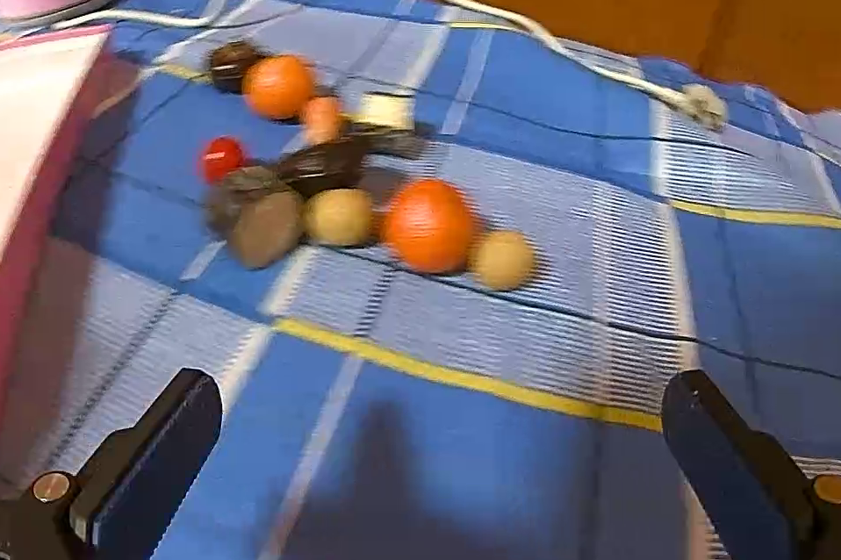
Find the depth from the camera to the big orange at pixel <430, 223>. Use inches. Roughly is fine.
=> 8 in
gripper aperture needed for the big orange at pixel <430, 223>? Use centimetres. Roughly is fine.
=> 4 cm
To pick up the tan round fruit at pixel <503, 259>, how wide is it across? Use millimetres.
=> 27 mm
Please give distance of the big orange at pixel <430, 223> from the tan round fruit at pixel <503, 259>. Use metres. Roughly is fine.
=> 0.03 m
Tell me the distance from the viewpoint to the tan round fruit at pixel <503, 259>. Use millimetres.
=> 221 mm
